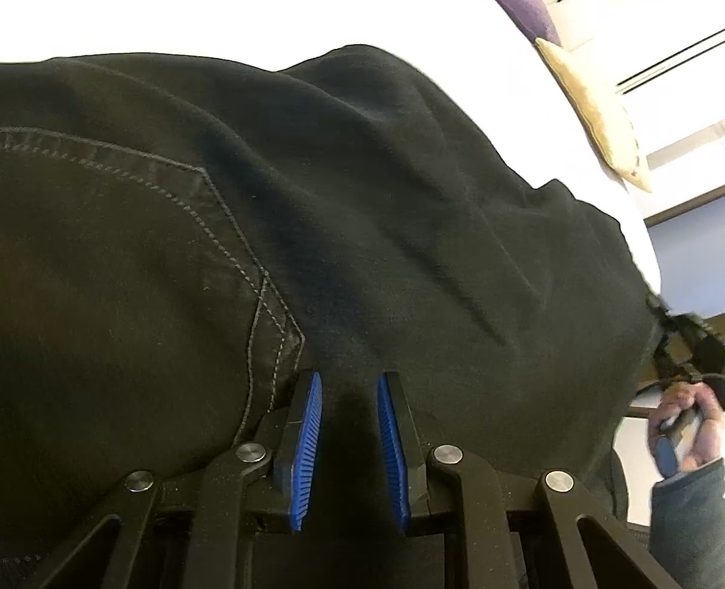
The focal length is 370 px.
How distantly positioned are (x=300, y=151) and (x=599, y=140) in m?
0.91

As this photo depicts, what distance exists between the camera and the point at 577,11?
172.3 centimetres

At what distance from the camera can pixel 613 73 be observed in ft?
5.95

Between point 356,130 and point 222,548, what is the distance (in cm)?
14.8

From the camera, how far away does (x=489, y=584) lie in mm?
42

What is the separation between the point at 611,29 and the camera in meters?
1.64

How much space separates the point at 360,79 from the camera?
16.1 cm

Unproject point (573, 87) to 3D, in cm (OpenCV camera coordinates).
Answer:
(55.7, -53.9, 75.2)

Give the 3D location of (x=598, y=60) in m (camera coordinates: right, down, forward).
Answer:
(1.672, -1.629, 1.834)

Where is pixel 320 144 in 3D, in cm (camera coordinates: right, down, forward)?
(-1.7, -6.1, 14.2)

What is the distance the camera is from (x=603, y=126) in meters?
0.72

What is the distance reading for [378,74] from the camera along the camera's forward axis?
0.16m

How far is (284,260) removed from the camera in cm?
12.5

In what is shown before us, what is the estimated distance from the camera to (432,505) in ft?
0.21
